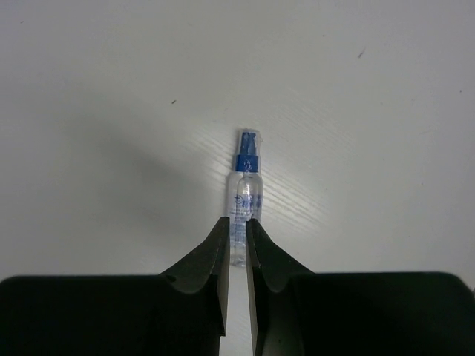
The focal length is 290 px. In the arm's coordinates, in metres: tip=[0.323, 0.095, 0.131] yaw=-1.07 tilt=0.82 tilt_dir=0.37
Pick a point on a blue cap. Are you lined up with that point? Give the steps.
Blue cap: pixel (248, 155)
Spot straight below the gripper: (219, 197)
Gap right in the image ≈ 0.026 m
Gap up in the image ≈ 0.042 m
Image right, in the arm's axes = (cos(yaw), sin(yaw)) = (cos(-1.07), sin(-1.07)) = (0.480, -0.877)
Image up, in the arm's axes = (-sin(yaw), cos(yaw)) = (0.877, 0.480)
Move = gap right * image right + gap up * image up = 0.026 * (0.480, -0.877) + 0.042 * (0.877, 0.480) = (0.049, -0.003) m
Goal = tip + move = (0.323, 0.095) + (0.049, -0.003) = (0.372, 0.092) m
Distance to move = sqrt(0.049^2 + (-0.003)^2) = 0.049 m
Lined up (within 0.02 m)? 0.049 >= 0.02, so no
